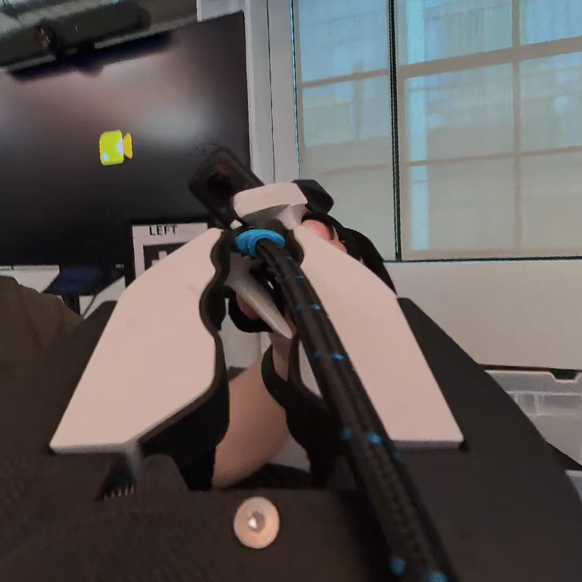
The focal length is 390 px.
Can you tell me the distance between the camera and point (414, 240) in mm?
2829

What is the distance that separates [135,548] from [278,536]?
0.02 metres

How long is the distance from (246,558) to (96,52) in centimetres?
200.4

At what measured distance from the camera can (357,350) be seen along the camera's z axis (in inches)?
3.29

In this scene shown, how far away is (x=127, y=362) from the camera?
0.08 m

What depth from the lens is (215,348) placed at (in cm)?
8.2

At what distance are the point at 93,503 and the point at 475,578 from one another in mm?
50

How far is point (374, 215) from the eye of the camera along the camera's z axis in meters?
2.86

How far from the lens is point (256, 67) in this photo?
251.8cm

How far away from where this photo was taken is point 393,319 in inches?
3.57

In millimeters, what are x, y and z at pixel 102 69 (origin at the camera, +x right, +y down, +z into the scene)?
(-820, -968, 1519)

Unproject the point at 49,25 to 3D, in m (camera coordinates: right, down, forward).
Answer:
(-1.006, -1.107, 1.417)

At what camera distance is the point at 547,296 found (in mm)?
2647

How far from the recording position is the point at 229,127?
56.43 inches

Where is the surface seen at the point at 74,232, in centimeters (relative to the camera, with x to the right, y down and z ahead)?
(-100.3, -27.9, 168.0)
